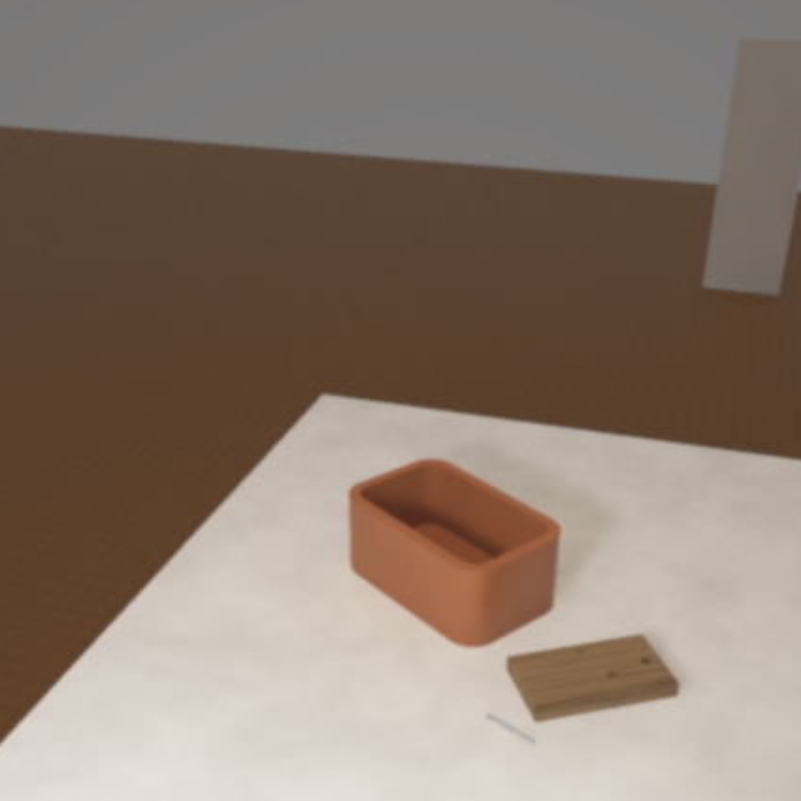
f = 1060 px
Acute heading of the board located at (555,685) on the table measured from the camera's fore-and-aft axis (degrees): 75 degrees
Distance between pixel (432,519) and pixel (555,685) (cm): 21.3 centimeters
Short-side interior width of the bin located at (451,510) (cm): 7.7 centimeters
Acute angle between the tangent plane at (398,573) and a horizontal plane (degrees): 90 degrees
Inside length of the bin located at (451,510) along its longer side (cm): 13.0 centimeters
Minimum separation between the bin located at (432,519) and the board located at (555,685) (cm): 2.7 centimeters
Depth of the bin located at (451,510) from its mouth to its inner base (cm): 5.4 centimeters
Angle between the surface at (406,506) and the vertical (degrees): 0 degrees
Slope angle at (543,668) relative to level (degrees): 0 degrees
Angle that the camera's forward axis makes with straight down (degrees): 65 degrees
